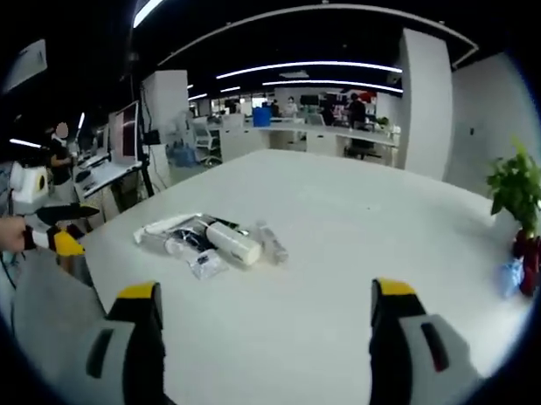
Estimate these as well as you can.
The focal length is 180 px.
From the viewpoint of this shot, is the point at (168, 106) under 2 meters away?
no

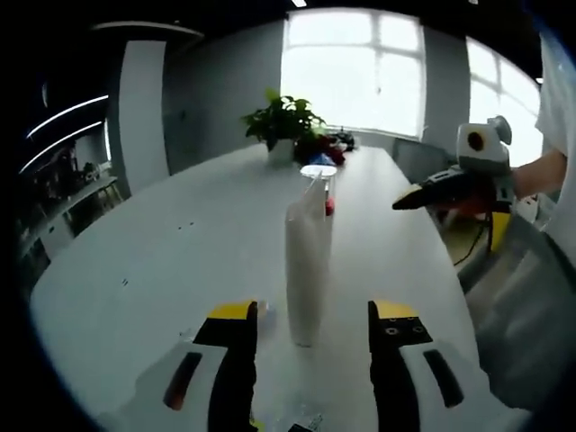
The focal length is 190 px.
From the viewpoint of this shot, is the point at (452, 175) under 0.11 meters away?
no

